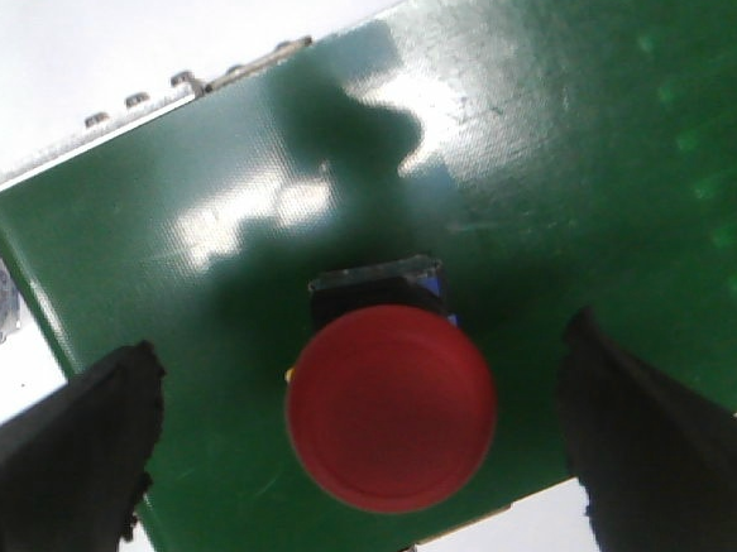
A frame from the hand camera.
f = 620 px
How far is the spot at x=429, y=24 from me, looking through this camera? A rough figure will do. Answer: The z-distance from the camera to the spot at x=429, y=24 is 170 millimeters.
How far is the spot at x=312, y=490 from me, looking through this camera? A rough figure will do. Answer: The z-distance from the camera to the spot at x=312, y=490 is 199 millimeters.
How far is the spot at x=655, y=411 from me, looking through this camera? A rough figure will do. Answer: The z-distance from the camera to the spot at x=655, y=411 is 90 millimeters.
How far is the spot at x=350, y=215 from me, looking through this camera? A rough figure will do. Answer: The z-distance from the camera to the spot at x=350, y=215 is 182 millimeters.
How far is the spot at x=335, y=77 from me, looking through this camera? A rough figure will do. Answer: The z-distance from the camera to the spot at x=335, y=77 is 173 millimeters.
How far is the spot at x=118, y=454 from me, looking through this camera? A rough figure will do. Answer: The z-distance from the camera to the spot at x=118, y=454 is 105 millimeters.
